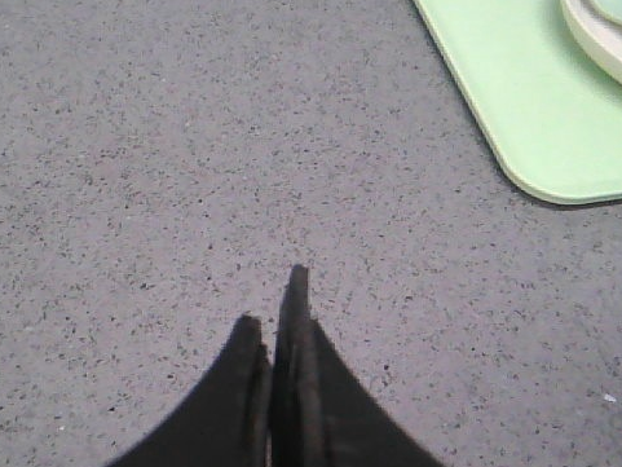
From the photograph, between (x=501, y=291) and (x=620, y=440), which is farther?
(x=501, y=291)

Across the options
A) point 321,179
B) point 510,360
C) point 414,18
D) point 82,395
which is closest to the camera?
point 82,395

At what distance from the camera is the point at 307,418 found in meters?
0.08

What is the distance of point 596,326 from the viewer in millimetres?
325

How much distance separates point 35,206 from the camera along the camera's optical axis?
343 mm

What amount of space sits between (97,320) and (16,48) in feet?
0.73

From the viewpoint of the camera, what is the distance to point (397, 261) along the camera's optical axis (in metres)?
0.34

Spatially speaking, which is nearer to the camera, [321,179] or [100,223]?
[100,223]

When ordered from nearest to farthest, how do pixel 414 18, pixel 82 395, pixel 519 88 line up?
pixel 82 395
pixel 519 88
pixel 414 18

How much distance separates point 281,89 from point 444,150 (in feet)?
0.37

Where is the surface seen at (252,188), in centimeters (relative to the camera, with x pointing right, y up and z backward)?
(-3.3, 2.6, -36.2)

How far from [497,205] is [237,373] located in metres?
0.30

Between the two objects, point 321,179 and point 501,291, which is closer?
point 501,291

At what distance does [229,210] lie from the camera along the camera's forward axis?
35.2 cm

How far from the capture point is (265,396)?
0.354ft

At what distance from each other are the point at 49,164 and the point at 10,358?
0.12 meters

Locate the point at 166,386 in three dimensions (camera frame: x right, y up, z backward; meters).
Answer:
(-0.066, -0.069, -0.289)

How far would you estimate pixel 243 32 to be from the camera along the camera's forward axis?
1.462ft

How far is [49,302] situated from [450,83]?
286mm

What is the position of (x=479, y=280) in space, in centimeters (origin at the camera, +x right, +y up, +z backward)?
(8.7, -2.4, -33.6)

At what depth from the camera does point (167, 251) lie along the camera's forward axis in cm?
33.2

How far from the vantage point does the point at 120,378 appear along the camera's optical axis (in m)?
0.29

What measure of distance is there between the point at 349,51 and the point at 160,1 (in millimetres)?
145
